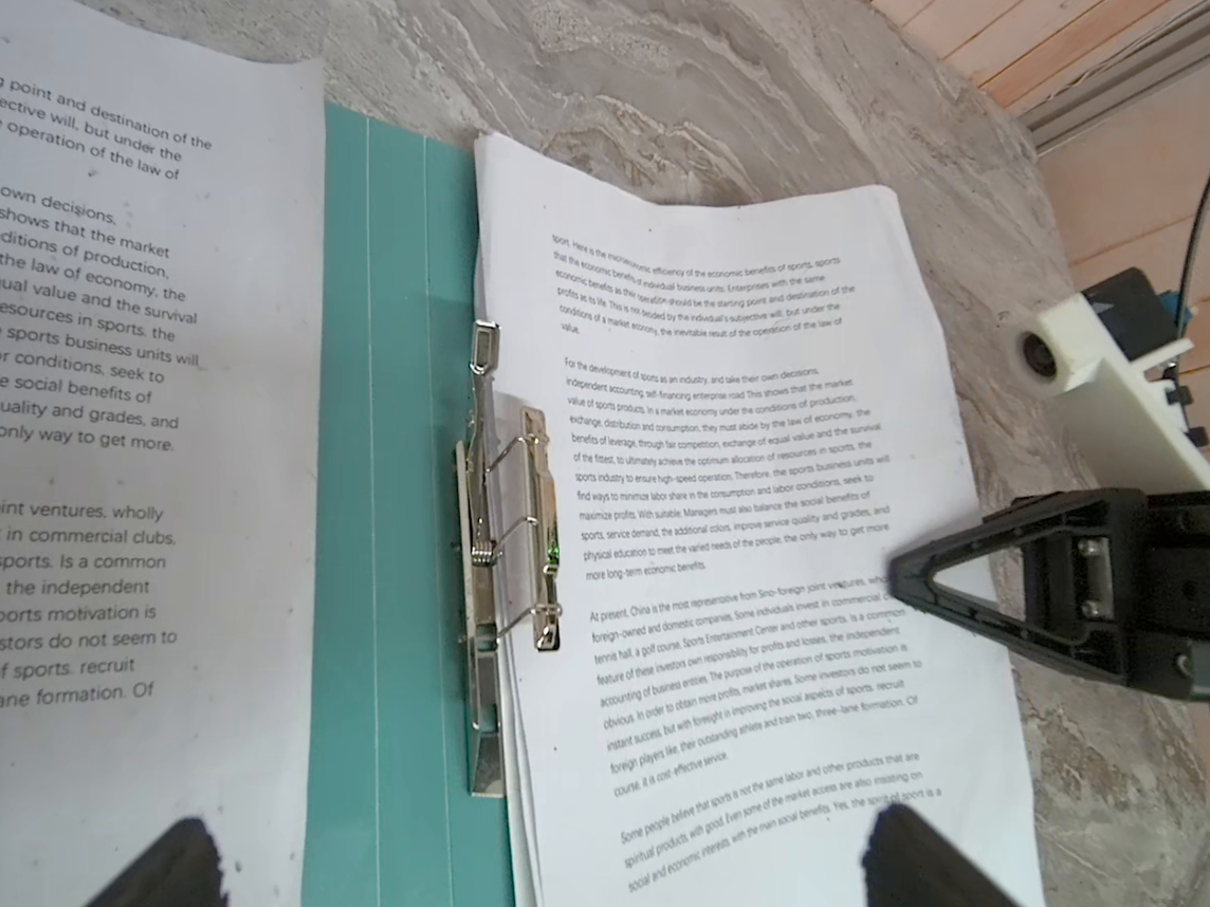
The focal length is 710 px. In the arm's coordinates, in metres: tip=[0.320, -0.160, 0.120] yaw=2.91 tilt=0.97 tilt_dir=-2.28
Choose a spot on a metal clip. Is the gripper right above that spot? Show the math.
Metal clip: at (512, 539)
Where the gripper would land: (294, 797)
Gap right in the picture: about 0.054 m
Gap up in the picture: about 0.065 m
Picture right, in the arm's axes = (cos(yaw), sin(yaw)) = (cos(2.91), sin(2.91)) = (-0.973, 0.230)
Picture up, in the arm's axes = (-sin(yaw), cos(yaw)) = (-0.230, -0.973)
Move = gap right * picture right + gap up * picture up = 0.054 * (-0.973, 0.230) + 0.065 * (-0.230, -0.973) = (-0.067, -0.051) m
Goal = tip + move = (0.320, -0.160) + (-0.067, -0.051) = (0.253, -0.211) m
Distance to move = sqrt((-0.067)^2 + (-0.051)^2) = 0.084 m
Lined up (within 0.02 m)? 0.084 >= 0.02, so no
